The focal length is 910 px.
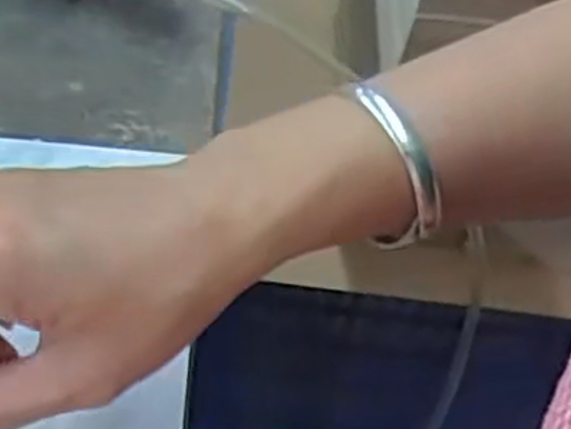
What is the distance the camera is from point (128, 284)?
27.1 cm

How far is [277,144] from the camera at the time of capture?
30.5 centimetres

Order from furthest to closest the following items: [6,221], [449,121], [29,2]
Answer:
[29,2] > [449,121] > [6,221]

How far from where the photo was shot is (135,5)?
1.684ft

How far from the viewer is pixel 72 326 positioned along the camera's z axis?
269 mm

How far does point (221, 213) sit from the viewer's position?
0.922 ft

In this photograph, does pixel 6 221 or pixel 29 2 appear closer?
pixel 6 221

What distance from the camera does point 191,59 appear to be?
19.69 inches

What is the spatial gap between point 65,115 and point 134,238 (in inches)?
8.59

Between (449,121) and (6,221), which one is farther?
(449,121)

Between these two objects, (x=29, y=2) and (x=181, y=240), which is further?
(x=29, y=2)

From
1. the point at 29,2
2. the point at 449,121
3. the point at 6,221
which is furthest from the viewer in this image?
the point at 29,2

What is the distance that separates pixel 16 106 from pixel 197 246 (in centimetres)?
23.5

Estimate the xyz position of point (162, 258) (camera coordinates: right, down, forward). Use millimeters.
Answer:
(-37, 13, 273)

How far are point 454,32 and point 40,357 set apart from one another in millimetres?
398

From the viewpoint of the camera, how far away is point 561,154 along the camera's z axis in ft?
1.053

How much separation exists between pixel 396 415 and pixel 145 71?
573mm

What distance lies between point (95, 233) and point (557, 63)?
169 mm

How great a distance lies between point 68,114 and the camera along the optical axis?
46.8cm

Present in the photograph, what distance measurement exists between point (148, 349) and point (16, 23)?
29.8cm

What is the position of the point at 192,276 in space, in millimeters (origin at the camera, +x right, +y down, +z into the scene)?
(-28, 19, 277)

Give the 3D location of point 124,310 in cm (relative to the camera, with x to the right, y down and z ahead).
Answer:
(-4.9, 2.9, 27.2)

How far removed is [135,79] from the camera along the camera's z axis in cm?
48.8
